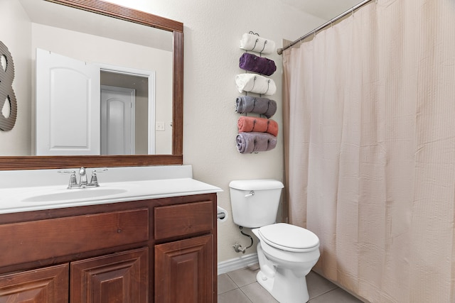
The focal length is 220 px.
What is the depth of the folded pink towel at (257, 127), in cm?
182.5
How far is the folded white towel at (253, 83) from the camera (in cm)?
181.0
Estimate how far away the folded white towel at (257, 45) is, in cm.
182.8
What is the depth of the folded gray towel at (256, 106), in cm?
183.2
